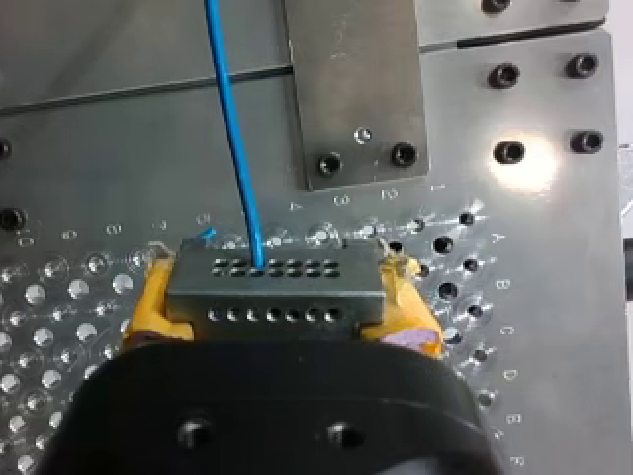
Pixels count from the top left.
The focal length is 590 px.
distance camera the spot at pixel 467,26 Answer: 24.6 centimetres
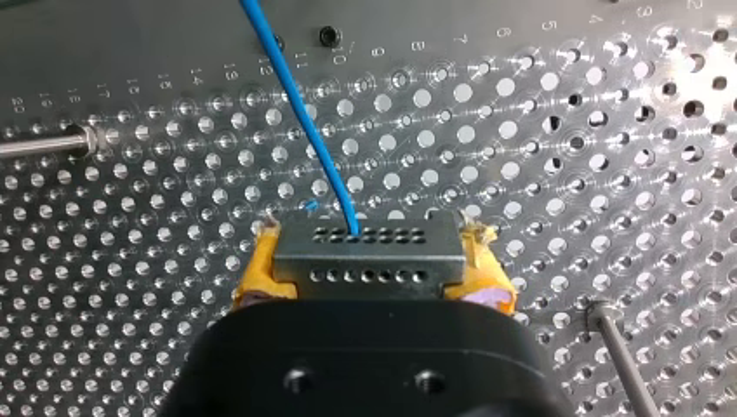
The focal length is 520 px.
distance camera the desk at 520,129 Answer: 25.6 centimetres
